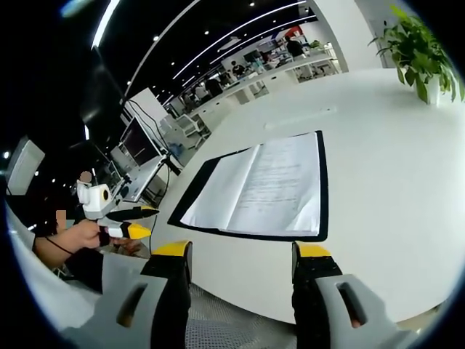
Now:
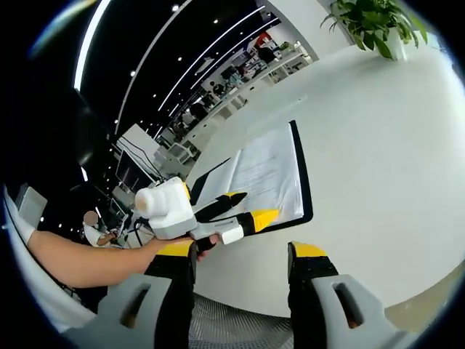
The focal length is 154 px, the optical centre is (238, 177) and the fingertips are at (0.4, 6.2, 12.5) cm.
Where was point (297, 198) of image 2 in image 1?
[315, 215]
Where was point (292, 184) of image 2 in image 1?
[312, 199]
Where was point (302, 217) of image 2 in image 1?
[317, 236]
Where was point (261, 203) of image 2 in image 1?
[278, 210]
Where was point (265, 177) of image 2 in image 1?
[286, 184]
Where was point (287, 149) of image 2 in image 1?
[312, 161]
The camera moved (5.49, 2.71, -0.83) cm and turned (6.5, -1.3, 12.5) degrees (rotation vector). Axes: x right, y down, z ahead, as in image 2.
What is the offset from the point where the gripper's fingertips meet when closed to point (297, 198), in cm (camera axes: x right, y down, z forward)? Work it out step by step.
Match in image 1: (315, 215)
Lens distortion: too large to triangulate
Estimated depth ≈ 22.3 cm
Right of the camera ≈ 9.0 cm
Down from the camera ≈ 3.2 cm
Offset = (right, down, depth) − fingertips = (9.0, 3.2, 22.3) − (0.4, 6.2, 12.5) = (8.6, -3.0, 9.8) cm
Between the fingers? no
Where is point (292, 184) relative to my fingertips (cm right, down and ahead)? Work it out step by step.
Match in image 1: (312, 199)
Lens distortion: too large to triangulate
Estimated depth ≈ 24.7 cm
Right of the camera ≈ 9.0 cm
Down from the camera ≈ 1.1 cm
Offset = (right, down, depth) − fingertips = (9.0, 1.1, 24.7) − (0.4, 6.2, 12.5) = (8.6, -5.1, 12.2) cm
Between the fingers? no
